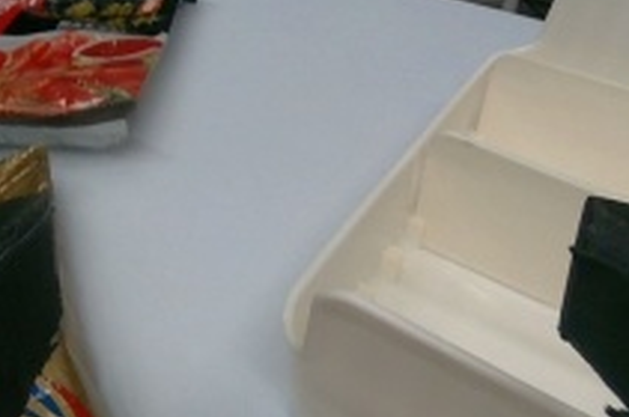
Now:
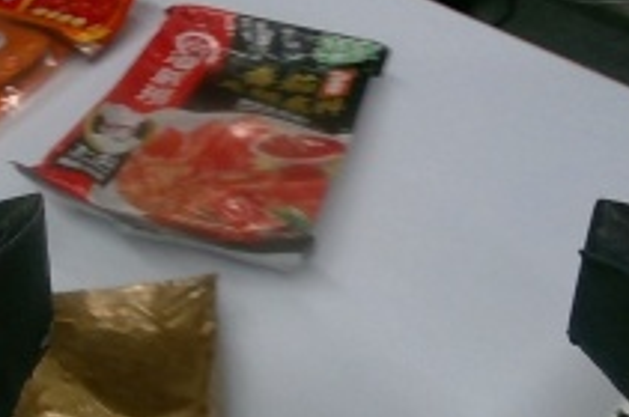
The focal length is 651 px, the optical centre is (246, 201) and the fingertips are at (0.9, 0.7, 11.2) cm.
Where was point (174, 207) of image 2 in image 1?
out of view
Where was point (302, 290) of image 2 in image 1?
[131, 162]
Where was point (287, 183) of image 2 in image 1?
[108, 69]
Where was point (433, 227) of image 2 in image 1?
[251, 102]
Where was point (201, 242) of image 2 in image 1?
[28, 126]
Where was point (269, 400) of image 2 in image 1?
[109, 248]
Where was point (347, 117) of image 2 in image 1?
[162, 26]
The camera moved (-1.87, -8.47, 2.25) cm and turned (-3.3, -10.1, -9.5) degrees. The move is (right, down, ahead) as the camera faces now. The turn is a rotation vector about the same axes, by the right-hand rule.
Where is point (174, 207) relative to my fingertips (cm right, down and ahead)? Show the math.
Match in image 1: out of view, so can't triangulate
Depth by eye: about 30.5 cm
Right of the camera = (x - centre x) * depth / focal length = (174 - 246) * 30.5 / 651 = -3.4 cm
Down from the camera = (y - centre y) * depth / focal length = (207 - 201) * 30.5 / 651 = 0.3 cm
Offset = (right, down, depth) - fingertips = (-3.4, 0.3, 30.5) - (0.9, 0.7, 11.2) = (-4.3, -0.4, 19.3) cm
Between the fingers? no
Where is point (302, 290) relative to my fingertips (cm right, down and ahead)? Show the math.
Match in image 1: (131, 162)
Lens distortion: small
Corrected for the turn = (131, 162) rotated by (3.3, 10.1, 9.5) degrees = (257, 116)
Disparity in y = 116 - 290 = -174 px
Pixels from centre = 116 - 201 = -85 px
Depth = (focal length * move down - pixels from centre * move ahead) / disparity = (651 * (-8.47) - (-85) * 2.25) / (-174) = (-5513.97 - (-191.25)) / (-174) = -5322.72 / (-174) = 30.6 cm
Right of the camera = (x - centre x) * depth / focal length = (302 - 246) * 30.6 / 651 = 2.6 cm
Down from the camera = (y - centre y) * depth / focal length = (290 - 201) * 30.6 / 651 = 4.2 cm
Offset = (right, down, depth) - fingertips = (2.6, 4.2, 30.6) - (0.9, 0.7, 11.2) = (1.7, 3.5, 19.4) cm
Between the fingers? no
